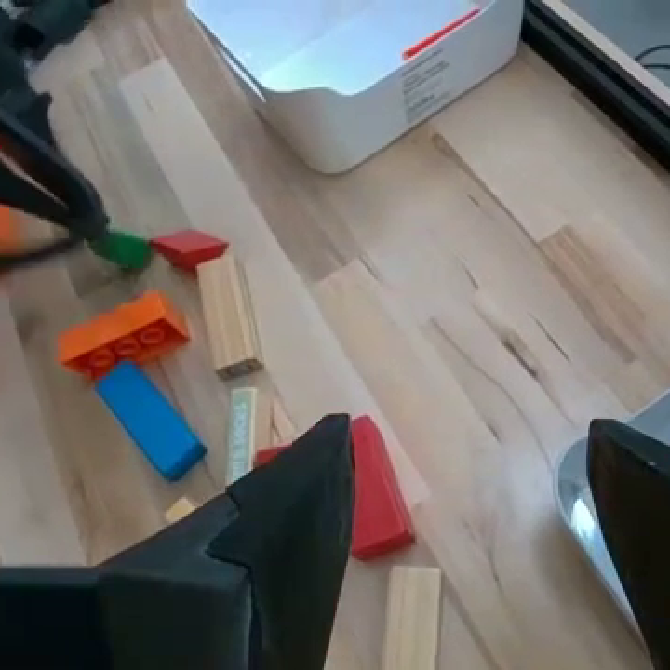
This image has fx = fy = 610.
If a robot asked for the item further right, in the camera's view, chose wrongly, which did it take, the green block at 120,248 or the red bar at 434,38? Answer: The green block.
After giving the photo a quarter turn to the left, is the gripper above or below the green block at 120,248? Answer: Above.
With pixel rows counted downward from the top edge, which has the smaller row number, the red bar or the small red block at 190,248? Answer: The red bar.
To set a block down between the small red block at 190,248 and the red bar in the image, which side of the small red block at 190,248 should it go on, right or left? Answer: Right.
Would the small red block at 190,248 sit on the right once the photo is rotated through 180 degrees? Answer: Yes.
